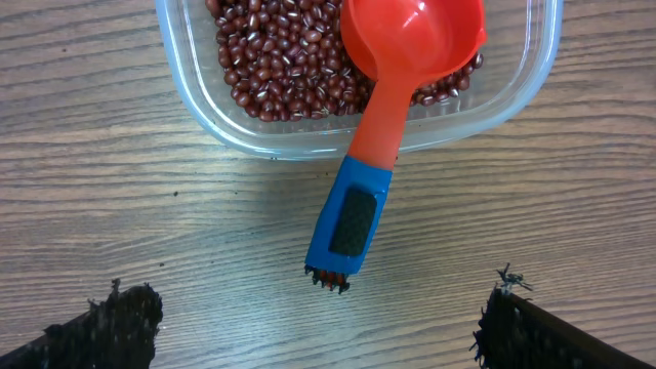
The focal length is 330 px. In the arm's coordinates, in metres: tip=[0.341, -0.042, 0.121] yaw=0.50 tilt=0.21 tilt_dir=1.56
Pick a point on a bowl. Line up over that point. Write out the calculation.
Bowl: at (227, 123)
Spot straight below the gripper: (315, 248)
Offset right in the image ≈ -0.035 m
Offset up in the image ≈ 0.047 m
Image right, in the arm's axes = (cos(yaw), sin(yaw)) = (cos(0.50), sin(0.50)) = (0.878, 0.479)
Image up, in the arm's axes = (-sin(yaw), cos(yaw)) = (-0.479, 0.878)
Move = offset right × image right + offset up × image up = -0.035 × (0.878, 0.479) + 0.047 × (-0.479, 0.878) = (-0.053, 0.025) m
New position = tip + move = (0.341, -0.042) + (-0.053, 0.025) = (0.288, -0.017) m
Distance to move = √((-0.053)² + 0.025²) = 0.059 m
Already lined up (within 0.02 m)? 0.059 ≥ 0.02, so no
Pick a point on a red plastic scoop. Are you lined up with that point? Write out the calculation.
Red plastic scoop: at (413, 39)
Spot straight below the gripper: (315, 248)
Offset right in the image ≈ 0.044 m
Offset up in the image ≈ 0.083 m
Image right, in the arm's axes = (cos(yaw), sin(yaw)) = (cos(0.50), sin(0.50)) = (0.878, 0.479)
Image up, in the arm's axes = (-sin(yaw), cos(yaw)) = (-0.479, 0.878)
Move = offset right × image right + offset up × image up = 0.044 × (0.878, 0.479) + 0.083 × (-0.479, 0.878) = (-0.001, 0.094) m
New position = tip + move = (0.341, -0.042) + (-0.001, 0.094) = (0.340, 0.052) m
Distance to move = √((-0.001)² + 0.094²) = 0.094 m
Lined up (within 0.02 m)? 0.094 ≥ 0.02, so no
